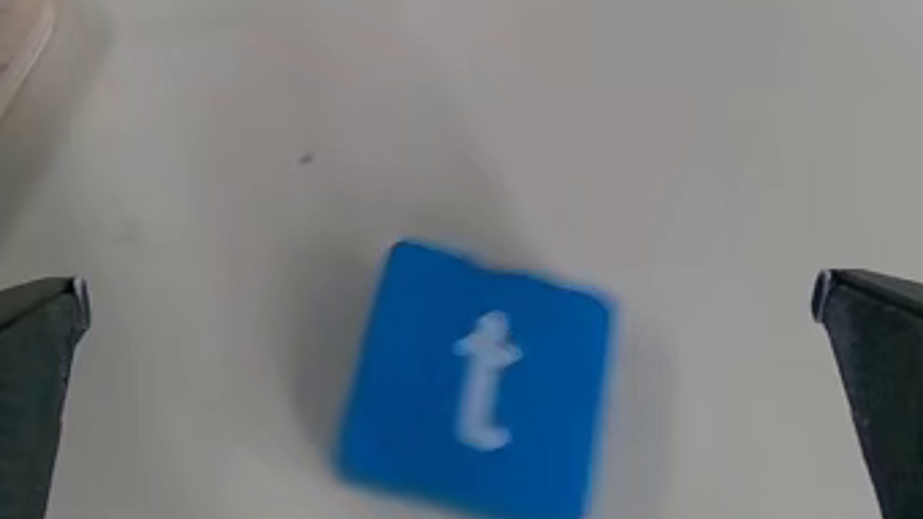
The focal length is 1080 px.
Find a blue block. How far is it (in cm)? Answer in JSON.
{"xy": [481, 362], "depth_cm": 13.1}
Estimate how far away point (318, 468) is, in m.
0.134
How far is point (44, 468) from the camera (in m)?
0.093
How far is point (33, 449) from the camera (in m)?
0.089
